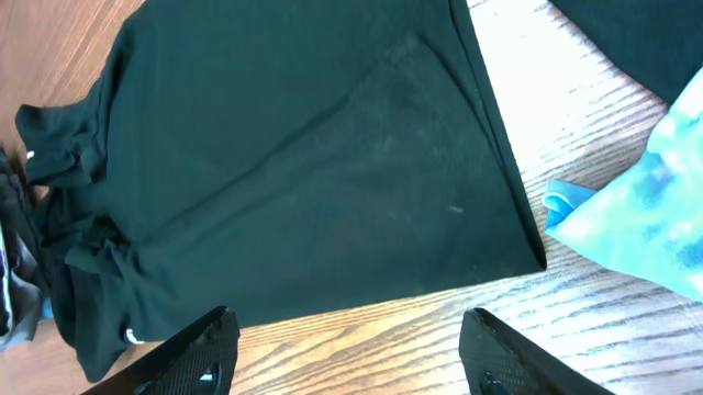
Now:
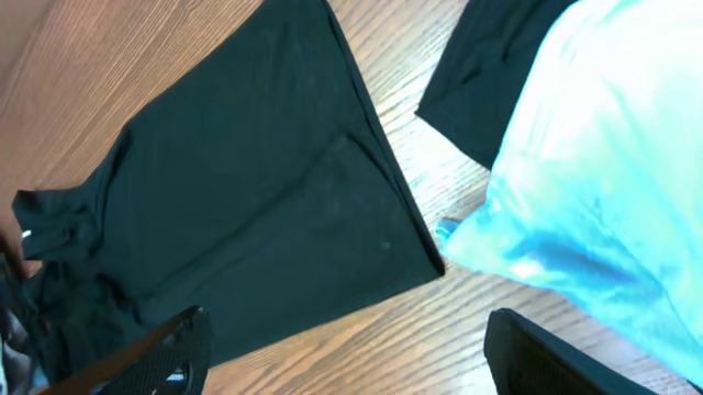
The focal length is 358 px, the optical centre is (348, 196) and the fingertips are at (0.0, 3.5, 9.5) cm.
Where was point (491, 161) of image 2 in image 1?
[677, 89]
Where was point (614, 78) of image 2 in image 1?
out of view
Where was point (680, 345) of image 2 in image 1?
out of view
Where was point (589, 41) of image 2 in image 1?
out of view
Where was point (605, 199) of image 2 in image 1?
out of view
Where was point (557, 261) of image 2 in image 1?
out of view
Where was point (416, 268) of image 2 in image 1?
[500, 251]
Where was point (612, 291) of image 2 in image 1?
out of view
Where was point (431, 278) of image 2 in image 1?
[523, 269]
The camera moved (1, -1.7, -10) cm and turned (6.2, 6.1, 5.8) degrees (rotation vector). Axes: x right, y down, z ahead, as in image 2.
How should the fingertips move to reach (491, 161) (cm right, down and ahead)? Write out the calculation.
In image 1: (677, 89)
Lens distortion: small
Corrected for the turn = (677, 89) rotated by (-6.2, -6.1, -5.8) degrees = (596, 110)
Disparity in x = 596 - 491 = 105 px
Pixels from centre = 596 - 348 = 248 px
Depth = (focal length * move right - pixels from centre * move ahead) / disparity = (358 * 1 - 248 * (-10)) / 105 = (358 - (-2480)) / 105 = 2838 / 105 = 27.0 cm
Right of the camera = (x - centre x) * depth / focal length = (491 - 348) * 27.0 / 358 = 10.8 cm
Down from the camera = (y - centre y) * depth / focal length = (161 - 196) * 27.0 / 358 = -2.6 cm
From the fingertips = (right, down, depth) - fingertips = (10.8, -2.6, 27.0) - (0.0, 3.5, 9.5) = (10.8, -6.1, 17.5) cm
Between the fingers? no
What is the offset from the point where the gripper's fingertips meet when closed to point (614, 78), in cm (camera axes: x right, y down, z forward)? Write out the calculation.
In image 1: out of view, so can't triangulate
Depth ~ 23.0 cm
Right of the camera ~ 17.4 cm
Down from the camera ~ -7.7 cm
From the fingertips = (right, down, depth) - fingertips = (17.4, -7.7, 23.0) - (0.0, 3.5, 9.5) = (17.4, -11.2, 13.5) cm
Between the fingers? no
